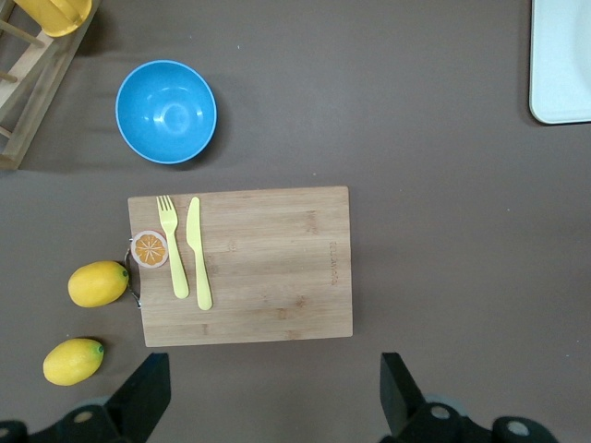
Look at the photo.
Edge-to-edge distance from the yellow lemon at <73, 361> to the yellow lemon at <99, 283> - 65 millimeters
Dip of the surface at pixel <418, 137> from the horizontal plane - 0°
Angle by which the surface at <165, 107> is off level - 17°
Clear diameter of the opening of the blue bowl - 120 millimeters
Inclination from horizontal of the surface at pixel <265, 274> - 1°
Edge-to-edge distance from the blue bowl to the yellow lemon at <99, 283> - 161 millimeters
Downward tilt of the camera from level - 83°
